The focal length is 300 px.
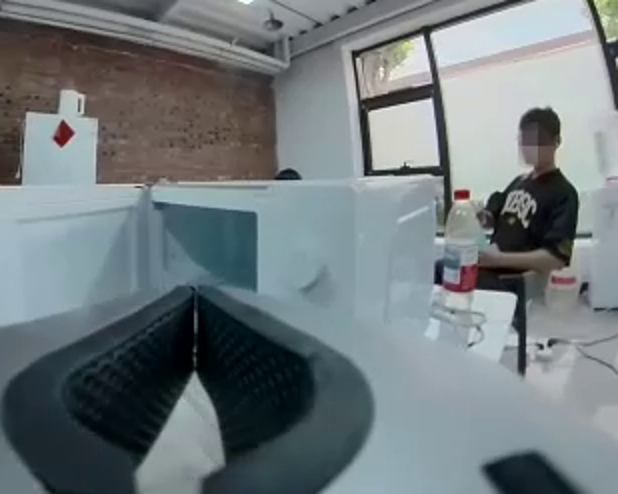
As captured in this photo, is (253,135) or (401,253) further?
(253,135)

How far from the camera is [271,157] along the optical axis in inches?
149.06

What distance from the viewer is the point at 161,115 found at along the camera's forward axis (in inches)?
99.33

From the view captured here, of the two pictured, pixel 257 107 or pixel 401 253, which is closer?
pixel 401 253

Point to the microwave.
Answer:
(233, 241)

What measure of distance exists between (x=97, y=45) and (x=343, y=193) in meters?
2.998

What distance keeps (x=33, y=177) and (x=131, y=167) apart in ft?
3.671

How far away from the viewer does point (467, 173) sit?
9.804 ft

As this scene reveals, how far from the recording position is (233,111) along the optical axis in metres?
3.222

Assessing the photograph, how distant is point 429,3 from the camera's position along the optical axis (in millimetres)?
2434

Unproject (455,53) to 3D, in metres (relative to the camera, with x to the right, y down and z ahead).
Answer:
(1.609, -1.765, 2.705)

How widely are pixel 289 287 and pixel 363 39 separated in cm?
351.9

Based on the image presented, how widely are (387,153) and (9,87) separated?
149.73 inches

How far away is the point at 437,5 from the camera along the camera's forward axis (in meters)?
2.409

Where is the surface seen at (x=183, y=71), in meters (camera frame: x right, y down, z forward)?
(-1.251, -1.822, 2.608)

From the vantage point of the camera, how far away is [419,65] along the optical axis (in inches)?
115.62

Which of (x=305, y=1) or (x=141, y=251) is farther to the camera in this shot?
(x=305, y=1)

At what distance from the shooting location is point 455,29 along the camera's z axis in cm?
261.6
